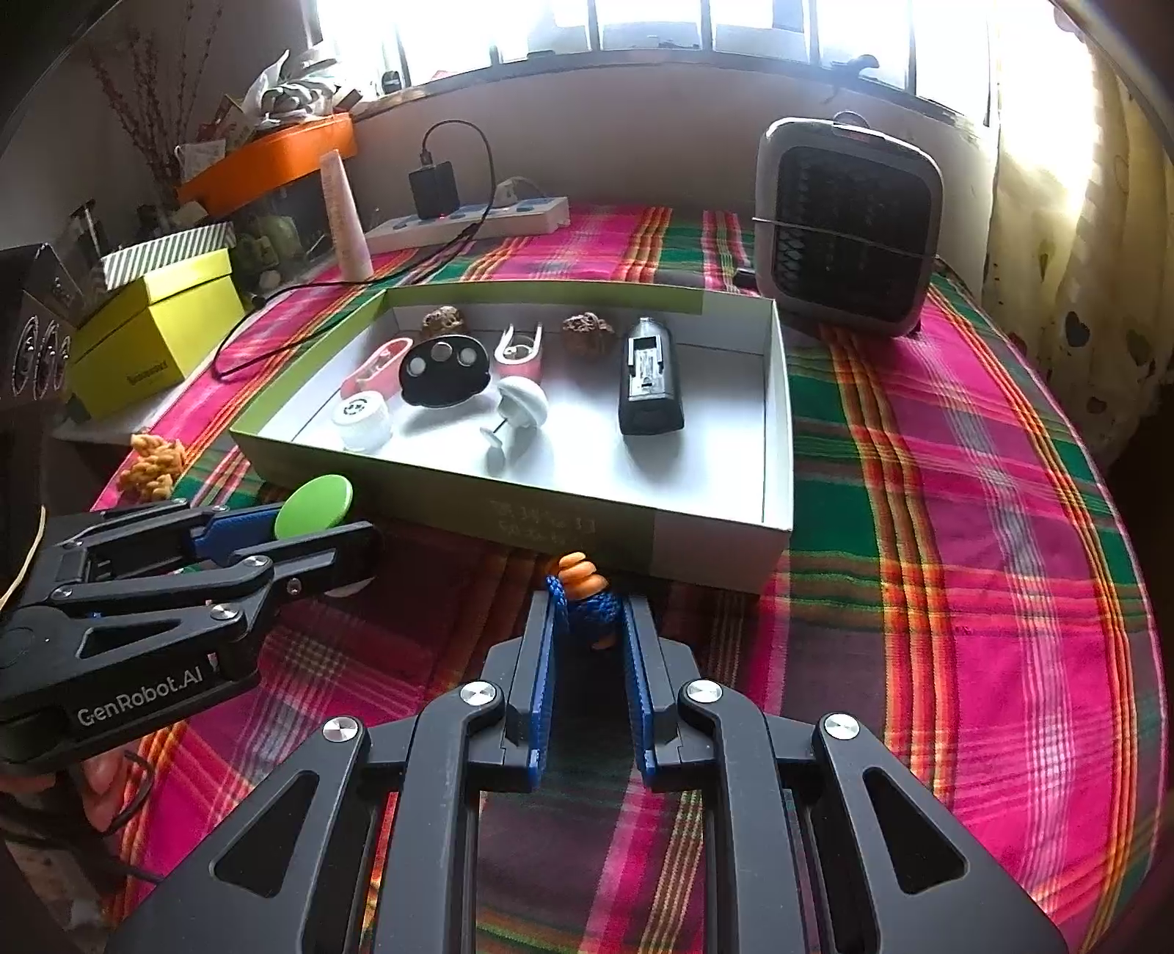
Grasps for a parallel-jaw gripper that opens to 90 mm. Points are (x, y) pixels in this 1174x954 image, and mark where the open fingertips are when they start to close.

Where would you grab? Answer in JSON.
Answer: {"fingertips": [[598, 386], [698, 383]]}

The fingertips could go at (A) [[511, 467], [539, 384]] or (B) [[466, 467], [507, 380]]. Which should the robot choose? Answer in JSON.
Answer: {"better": "A", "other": "slips"}

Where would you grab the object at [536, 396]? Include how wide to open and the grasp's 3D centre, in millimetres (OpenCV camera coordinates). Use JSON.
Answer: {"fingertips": [[497, 460], [544, 387]], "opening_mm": 50, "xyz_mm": [-27, -31, 194]}

